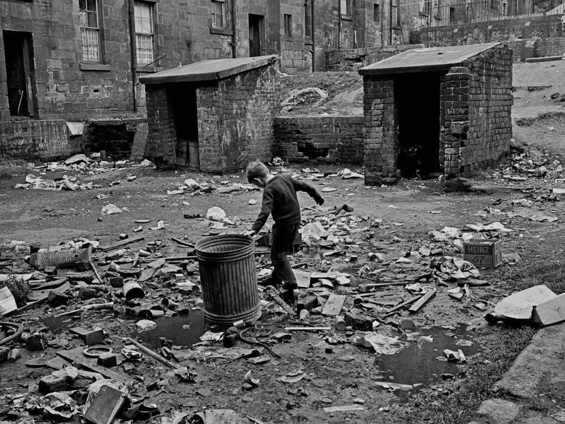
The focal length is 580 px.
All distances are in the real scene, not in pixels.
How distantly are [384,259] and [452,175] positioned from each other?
5.34 m

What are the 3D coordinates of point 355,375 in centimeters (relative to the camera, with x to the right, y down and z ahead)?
(59, 132, 471)

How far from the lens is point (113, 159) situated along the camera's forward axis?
1921 cm

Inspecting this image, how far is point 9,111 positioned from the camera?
61.7ft

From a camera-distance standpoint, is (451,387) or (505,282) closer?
(451,387)

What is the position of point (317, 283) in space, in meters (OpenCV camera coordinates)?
(0.43, 0.87, 7.05)

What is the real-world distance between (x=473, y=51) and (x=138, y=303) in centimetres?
983

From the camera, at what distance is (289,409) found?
4200 mm

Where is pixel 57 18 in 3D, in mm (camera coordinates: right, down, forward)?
(-7538, -6484, 19545)

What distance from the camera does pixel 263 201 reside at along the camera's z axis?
6.36 metres

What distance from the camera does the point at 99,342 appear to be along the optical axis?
557cm

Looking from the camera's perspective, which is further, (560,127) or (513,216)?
(560,127)

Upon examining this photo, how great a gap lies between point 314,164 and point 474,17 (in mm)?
30419

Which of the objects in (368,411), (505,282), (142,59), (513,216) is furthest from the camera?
(142,59)

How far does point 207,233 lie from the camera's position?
979 cm

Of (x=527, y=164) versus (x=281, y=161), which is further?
(x=281, y=161)

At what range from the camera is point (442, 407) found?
13.2 ft

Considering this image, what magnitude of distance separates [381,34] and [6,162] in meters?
23.4

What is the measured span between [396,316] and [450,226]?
151 inches

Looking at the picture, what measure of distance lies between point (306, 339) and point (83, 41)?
18125 mm

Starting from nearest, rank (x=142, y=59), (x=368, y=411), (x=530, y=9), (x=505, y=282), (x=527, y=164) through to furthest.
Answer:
(x=368, y=411), (x=505, y=282), (x=527, y=164), (x=142, y=59), (x=530, y=9)

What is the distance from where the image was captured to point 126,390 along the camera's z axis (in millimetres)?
4370

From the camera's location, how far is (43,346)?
5.47 m
